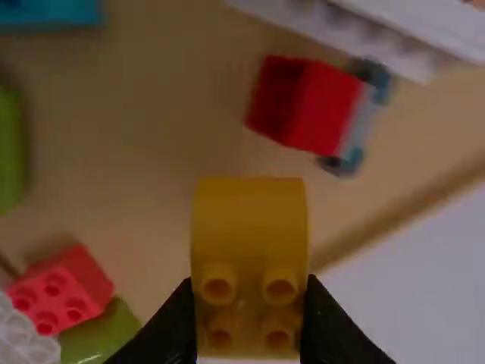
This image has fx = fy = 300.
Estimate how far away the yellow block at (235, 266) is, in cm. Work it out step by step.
Actual size ~ 3.2 cm
Edges: (191, 266), (308, 268)
Size in pixels = sqrt((308 - 191)**2 + (268 - 266)**2) = 117 px
Depth = focal length * actual size / size in pixels = 300 * 3.2 / 117 = 8.2 cm
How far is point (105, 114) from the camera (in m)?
0.131
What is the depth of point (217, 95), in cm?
13.2
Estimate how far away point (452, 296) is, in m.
0.187
